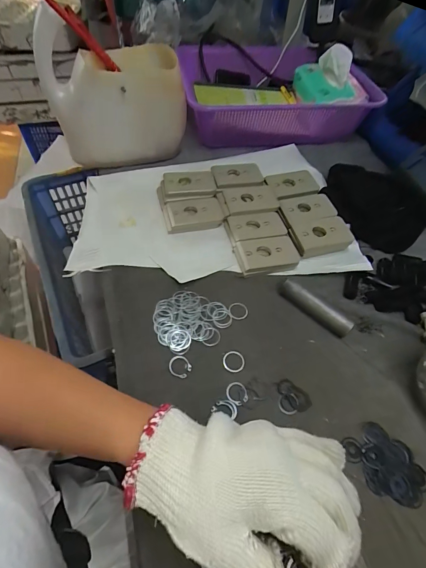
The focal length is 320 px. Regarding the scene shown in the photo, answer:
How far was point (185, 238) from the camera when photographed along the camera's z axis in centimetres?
45.9

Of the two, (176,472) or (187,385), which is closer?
(176,472)

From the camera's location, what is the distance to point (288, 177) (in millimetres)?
509

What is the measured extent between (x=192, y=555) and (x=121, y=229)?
0.386 m

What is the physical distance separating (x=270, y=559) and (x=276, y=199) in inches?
16.43

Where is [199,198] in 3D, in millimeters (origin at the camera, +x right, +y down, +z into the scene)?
(-20, -128, 484)

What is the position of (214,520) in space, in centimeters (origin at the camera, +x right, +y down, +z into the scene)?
(0.1, 13.9, 19.0)

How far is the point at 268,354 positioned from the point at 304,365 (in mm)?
41

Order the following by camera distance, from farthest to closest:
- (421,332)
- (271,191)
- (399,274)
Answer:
(271,191), (399,274), (421,332)

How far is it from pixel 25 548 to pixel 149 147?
62.0 cm

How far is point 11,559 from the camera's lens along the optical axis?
156 millimetres

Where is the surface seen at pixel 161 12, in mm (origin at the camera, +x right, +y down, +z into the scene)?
(-112, -589, 702)

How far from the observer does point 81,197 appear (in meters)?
0.782

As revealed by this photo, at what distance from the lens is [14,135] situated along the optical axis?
1796mm

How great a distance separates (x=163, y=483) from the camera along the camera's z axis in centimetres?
20.3

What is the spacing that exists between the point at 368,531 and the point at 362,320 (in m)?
0.210

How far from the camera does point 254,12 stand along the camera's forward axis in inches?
29.44

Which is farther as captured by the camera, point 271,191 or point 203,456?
point 271,191

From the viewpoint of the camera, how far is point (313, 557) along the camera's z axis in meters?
0.187

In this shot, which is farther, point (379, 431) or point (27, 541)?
point (379, 431)

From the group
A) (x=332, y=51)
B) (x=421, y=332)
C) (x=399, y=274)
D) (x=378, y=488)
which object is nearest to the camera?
(x=378, y=488)

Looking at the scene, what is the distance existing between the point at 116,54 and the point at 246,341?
465 mm

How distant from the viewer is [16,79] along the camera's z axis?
4.231 feet
